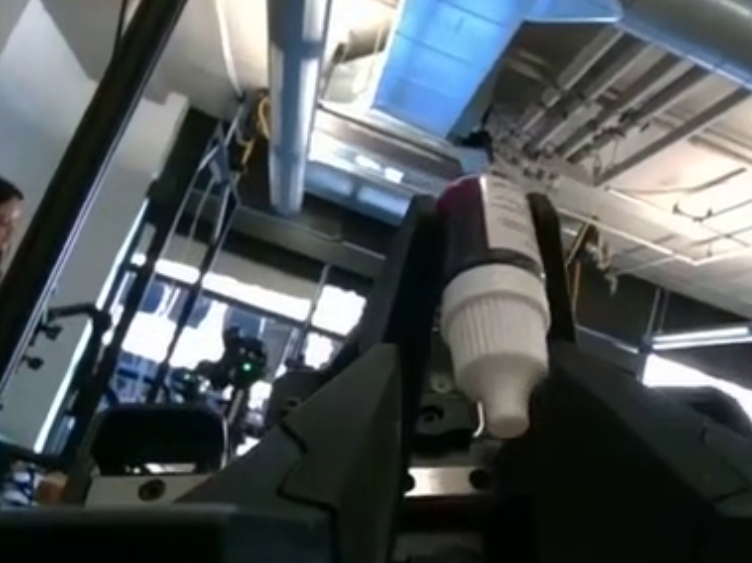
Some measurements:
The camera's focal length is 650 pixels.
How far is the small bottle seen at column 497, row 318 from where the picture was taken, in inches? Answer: 4.0 inches
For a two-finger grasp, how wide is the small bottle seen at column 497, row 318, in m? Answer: 0.017 metres
